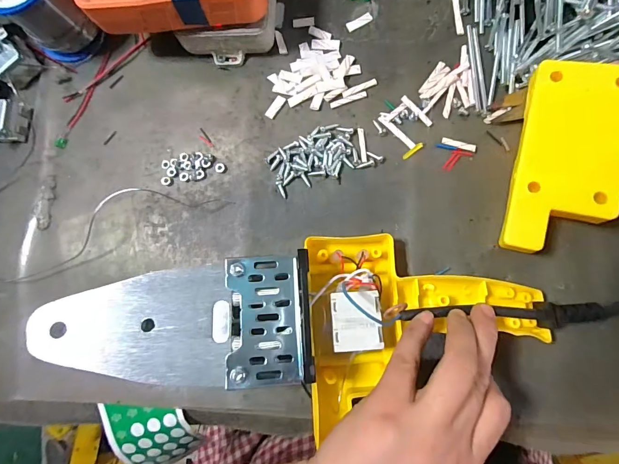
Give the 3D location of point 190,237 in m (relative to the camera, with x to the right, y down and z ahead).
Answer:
(-0.091, 0.003, 0.282)

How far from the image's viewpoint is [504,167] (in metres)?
0.262

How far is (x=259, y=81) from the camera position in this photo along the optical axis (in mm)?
288

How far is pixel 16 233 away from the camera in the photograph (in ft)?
0.950

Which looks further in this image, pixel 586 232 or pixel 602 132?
pixel 586 232

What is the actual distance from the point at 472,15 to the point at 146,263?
0.315 meters

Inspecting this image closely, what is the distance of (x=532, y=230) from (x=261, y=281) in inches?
6.92

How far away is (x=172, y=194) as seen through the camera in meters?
0.287

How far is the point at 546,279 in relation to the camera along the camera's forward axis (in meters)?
0.254

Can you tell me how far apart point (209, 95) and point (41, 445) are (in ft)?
3.992

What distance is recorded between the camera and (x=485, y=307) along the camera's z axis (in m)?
0.231

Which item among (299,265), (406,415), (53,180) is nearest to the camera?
(406,415)

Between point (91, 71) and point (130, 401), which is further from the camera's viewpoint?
point (91, 71)

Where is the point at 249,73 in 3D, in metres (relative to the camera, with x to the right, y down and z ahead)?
(-0.048, -0.128, 0.290)

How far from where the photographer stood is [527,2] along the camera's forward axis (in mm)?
261

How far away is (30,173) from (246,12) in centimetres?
21.5

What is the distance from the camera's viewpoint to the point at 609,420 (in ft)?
0.788

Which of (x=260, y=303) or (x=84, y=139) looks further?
(x=84, y=139)

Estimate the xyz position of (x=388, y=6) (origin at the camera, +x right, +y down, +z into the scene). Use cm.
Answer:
(6.3, -18.1, 28.5)

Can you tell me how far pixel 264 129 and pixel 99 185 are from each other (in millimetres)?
141

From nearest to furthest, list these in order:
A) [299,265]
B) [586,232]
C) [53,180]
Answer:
[299,265] < [586,232] < [53,180]

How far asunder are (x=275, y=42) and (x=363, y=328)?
226 mm

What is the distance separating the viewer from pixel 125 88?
0.991 ft
